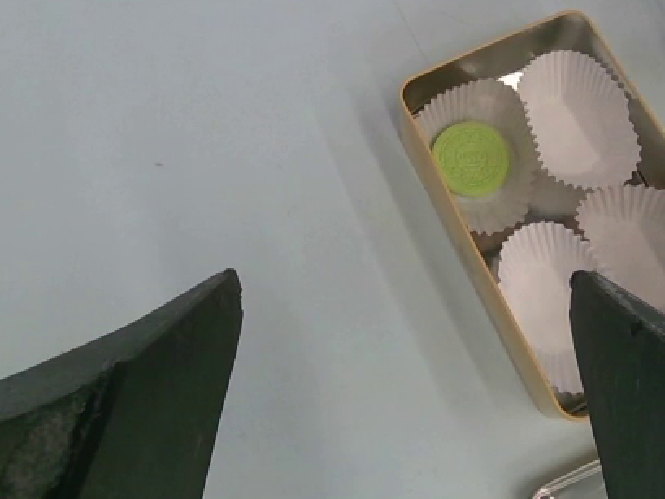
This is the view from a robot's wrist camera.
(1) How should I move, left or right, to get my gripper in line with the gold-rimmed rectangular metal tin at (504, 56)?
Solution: Right, no doubt.
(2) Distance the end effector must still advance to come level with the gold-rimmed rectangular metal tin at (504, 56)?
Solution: 213mm ahead.
